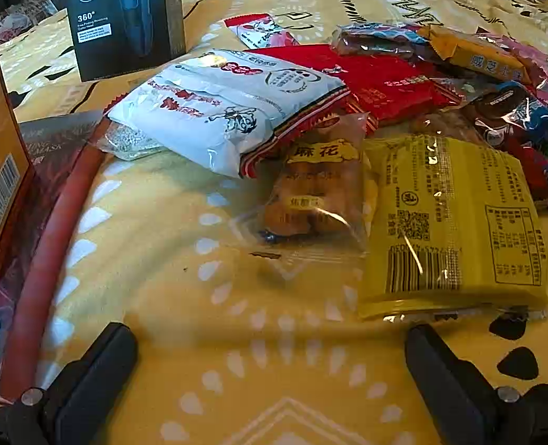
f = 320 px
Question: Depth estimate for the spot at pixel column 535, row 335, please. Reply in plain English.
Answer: 3.4 in, roughly.

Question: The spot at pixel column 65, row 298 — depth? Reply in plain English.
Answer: Roughly 4.1 in from the viewpoint.

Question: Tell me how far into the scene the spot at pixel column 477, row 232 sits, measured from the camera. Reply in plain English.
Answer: That's 3.9 in.

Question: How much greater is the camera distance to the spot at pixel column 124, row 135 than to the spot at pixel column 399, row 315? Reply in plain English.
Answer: Around 2.1 in deeper.

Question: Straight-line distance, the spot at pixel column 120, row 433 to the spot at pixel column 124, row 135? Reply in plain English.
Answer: About 5.3 in, straight-line.

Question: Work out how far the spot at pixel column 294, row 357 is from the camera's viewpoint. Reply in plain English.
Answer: That's 3.5 in.

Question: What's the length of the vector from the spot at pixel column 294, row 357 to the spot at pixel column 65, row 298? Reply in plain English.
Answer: My estimate is 3.5 in.

